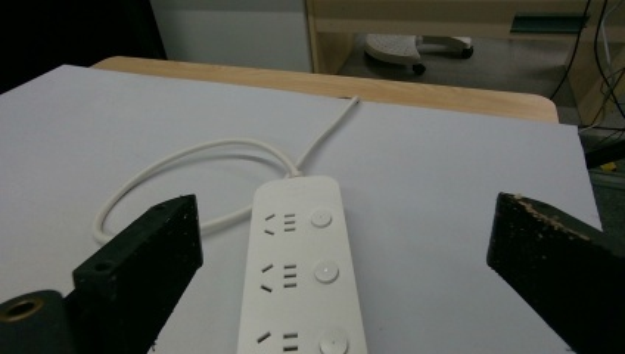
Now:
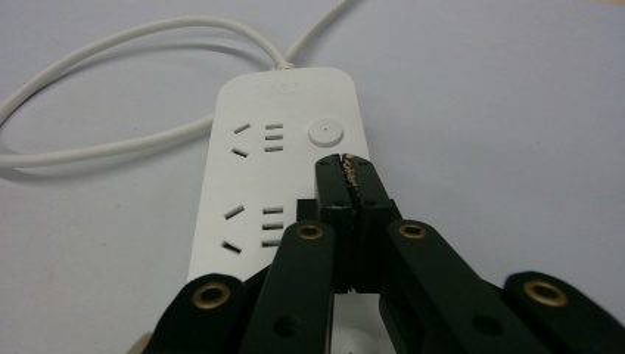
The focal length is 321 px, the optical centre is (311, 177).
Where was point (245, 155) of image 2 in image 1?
[272, 234]
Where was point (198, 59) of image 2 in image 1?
[236, 166]
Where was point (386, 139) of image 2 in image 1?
[364, 219]
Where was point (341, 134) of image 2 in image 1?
[330, 219]
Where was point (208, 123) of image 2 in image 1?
[246, 212]
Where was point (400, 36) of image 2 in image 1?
[375, 145]
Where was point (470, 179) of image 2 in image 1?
[418, 244]
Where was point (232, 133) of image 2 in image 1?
[264, 220]
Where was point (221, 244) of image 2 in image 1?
[261, 286]
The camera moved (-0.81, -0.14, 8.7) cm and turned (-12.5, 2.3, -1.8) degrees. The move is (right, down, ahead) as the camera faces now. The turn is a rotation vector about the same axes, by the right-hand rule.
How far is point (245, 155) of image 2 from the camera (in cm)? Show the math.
In image 1: (272, 234)
Lens distortion: small
Without the rotation = (272, 234) rotated by (12.5, -2.3, 1.8) degrees = (259, 162)
Parallax in x = 259 - 245 = 14 px
Pixels from centre = 259 - 311 = -52 px
Depth = (focal length · move right - pixels from centre · move ahead) / parallax = (321 · (-0.81) - (-52) · 8.7) / 14 = (-260.01 - (-452.4)) / 14 = 192.39 / 14 = 13.7 cm
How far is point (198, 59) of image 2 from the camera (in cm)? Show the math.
In image 1: (236, 166)
Lens distortion: small
Without the rotation = (236, 166) rotated by (12.5, -2.3, 1.8) degrees = (221, 91)
Parallax in y = 91 - 59 = 32 px
Pixels from centre = 91 - 177 = -86 px
Depth = (focal length · move down - pixels from centre · move ahead) / parallax = (321 · (-0.14) - (-86) · 8.7) / 32 = (-44.94 - (-748.2)) / 32 = 703.26 / 32 = 22.0 cm
